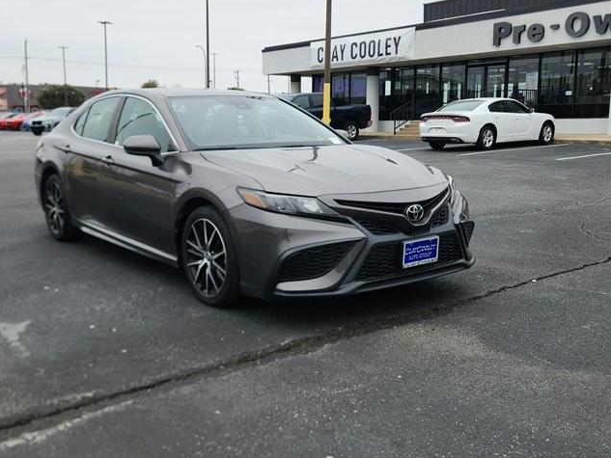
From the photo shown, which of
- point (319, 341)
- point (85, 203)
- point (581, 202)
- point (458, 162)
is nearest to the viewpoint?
point (319, 341)

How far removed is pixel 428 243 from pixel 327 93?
1675cm

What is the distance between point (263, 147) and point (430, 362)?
2175 mm

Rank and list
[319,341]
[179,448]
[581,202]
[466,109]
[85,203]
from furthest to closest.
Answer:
[466,109] → [581,202] → [85,203] → [319,341] → [179,448]

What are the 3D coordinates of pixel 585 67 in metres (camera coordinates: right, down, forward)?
(9.80, -5.66, 24.55)

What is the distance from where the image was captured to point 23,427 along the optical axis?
2949 millimetres

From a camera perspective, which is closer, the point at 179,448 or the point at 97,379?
the point at 179,448

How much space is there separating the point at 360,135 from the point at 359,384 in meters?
25.9

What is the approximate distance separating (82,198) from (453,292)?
10.9ft

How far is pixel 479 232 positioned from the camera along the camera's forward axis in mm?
7228

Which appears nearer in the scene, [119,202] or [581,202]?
[119,202]

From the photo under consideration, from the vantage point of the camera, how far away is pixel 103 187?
5771 mm

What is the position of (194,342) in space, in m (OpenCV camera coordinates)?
(-0.64, 0.66, 4.00)

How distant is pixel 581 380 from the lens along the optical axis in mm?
3637

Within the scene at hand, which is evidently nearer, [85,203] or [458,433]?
[458,433]

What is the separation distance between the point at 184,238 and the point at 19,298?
1.22 metres

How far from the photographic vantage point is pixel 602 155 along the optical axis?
1653cm

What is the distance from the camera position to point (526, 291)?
5.15 m

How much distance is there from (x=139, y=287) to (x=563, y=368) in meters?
2.94

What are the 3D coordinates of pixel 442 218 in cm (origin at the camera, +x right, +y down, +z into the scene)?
(92, -7, 471)

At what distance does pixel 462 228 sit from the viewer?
4.85m

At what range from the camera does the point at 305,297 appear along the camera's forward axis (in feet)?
13.8

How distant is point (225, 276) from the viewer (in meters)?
4.51
